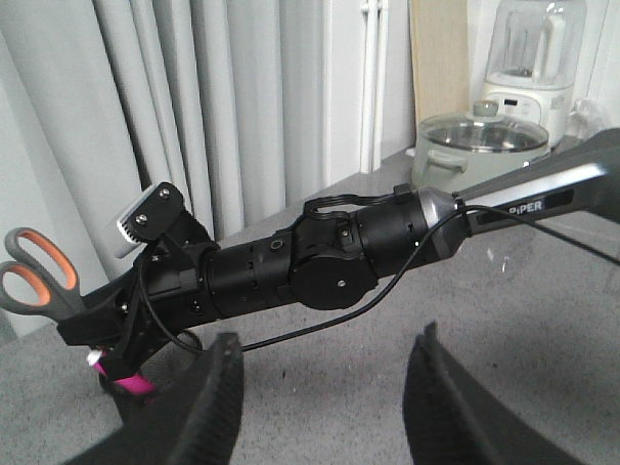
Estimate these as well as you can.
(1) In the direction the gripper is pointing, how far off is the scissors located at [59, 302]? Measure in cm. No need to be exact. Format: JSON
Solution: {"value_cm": 26}
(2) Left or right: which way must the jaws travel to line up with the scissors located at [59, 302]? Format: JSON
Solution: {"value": "left"}
